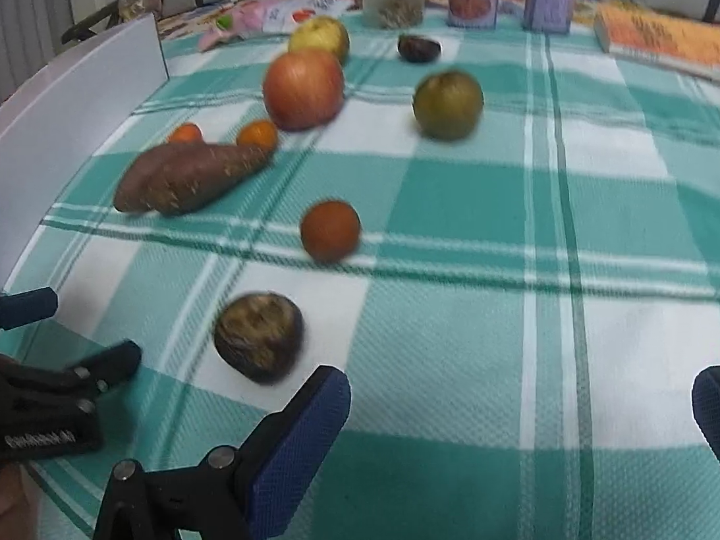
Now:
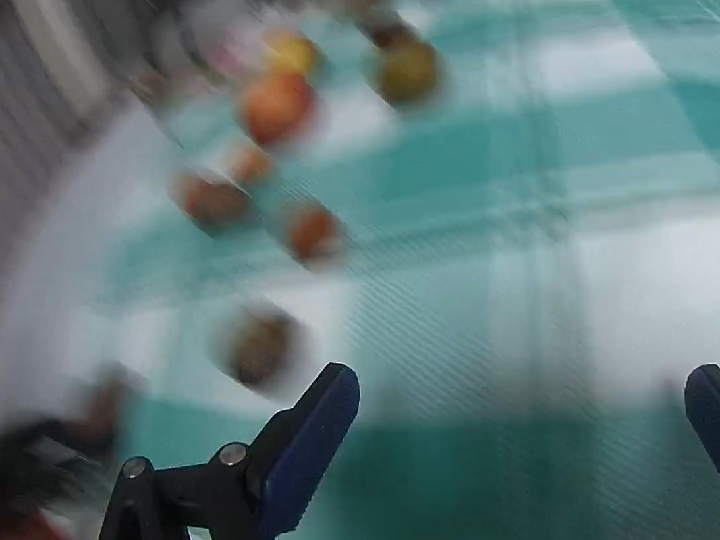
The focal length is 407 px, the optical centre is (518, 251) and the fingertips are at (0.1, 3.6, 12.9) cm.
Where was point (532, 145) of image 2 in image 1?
[555, 208]
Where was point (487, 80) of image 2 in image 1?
[516, 133]
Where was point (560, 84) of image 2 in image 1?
[582, 158]
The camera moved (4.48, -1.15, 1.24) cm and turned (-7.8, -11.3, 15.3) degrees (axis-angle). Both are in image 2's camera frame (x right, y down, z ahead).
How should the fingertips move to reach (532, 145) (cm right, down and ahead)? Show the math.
In image 1: (555, 208)
Lens distortion: small
Corrected for the turn = (555, 208) rotated by (7.8, 11.3, -15.3) degrees = (618, 129)
Shift in x = 618 - 532 = 86 px
Pixels from centre = 618 - 518 = 100 px
Depth = (focal length · move right - pixels from centre · move ahead) / shift = (407 · 4.48 - 100 · 1.24) / 86 = (1823.36 - 124) / 86 = 1699.36 / 86 = 19.8 cm
Right of the camera = (x - centre x) · depth / focal length = (532 - 518) · 19.8 / 407 = 0.7 cm
Down from the camera = (y - centre y) · depth / focal length = (145 - 251) · 19.8 / 407 = -5.2 cm
From the fingertips = (right, down, depth) - fingertips = (0.7, -5.2, 19.8) - (0.1, 3.6, 12.9) = (0.6, -8.8, 6.9) cm
Would closing now pinch that exact spot? no
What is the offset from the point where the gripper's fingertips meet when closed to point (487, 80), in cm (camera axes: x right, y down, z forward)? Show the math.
In image 1: (516, 133)
Lens distortion: small
Corrected for the turn = (516, 133) rotated by (7.8, 11.3, -15.3) degrees = (557, 63)
Shift in x = 557 - 487 = 70 px
Pixels from centre = 557 - 518 = 39 px
Depth = (focal length · move right - pixels from centre · move ahead) / shift = (407 · 4.48 - 39 · 1.24) / 70 = (1823.36 - 48.36) / 70 = 1775 / 70 = 25.4 cm
Right of the camera ≈ -2.1 cm
Down from the camera ≈ -11.5 cm
From the fingertips = (right, down, depth) - fingertips = (-2.1, -11.5, 25.4) - (0.1, 3.6, 12.9) = (-2.2, -15.1, 12.5) cm
Would closing now pinch that exact spot? no
